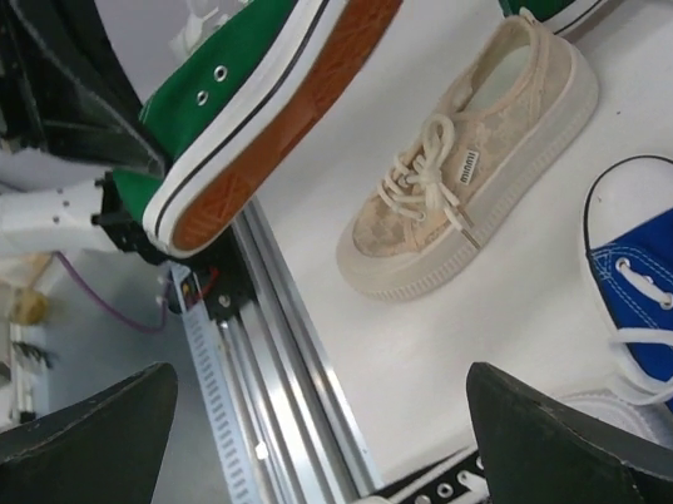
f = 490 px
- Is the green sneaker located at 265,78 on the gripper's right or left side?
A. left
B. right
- A.
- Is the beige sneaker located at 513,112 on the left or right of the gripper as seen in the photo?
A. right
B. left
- A.
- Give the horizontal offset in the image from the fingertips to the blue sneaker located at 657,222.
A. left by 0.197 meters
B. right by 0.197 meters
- B.
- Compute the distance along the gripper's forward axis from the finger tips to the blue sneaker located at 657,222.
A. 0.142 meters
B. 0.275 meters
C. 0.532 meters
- A.
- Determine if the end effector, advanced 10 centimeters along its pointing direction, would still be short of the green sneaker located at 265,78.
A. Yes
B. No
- A.
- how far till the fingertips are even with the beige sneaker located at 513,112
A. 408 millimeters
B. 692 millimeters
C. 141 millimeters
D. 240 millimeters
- D.
